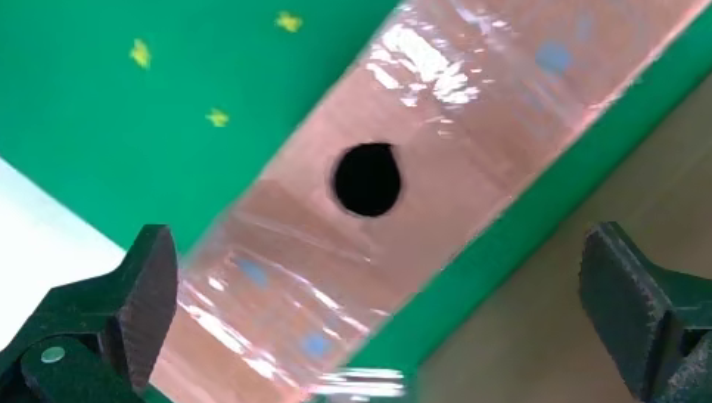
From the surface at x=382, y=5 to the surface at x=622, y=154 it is 17 cm.
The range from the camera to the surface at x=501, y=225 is 41 cm.
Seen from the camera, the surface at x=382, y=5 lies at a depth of 37 cm.
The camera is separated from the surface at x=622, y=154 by 38 cm.
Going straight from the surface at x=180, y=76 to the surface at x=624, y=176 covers 27 cm.
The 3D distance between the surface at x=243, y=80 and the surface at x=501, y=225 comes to 19 cm.
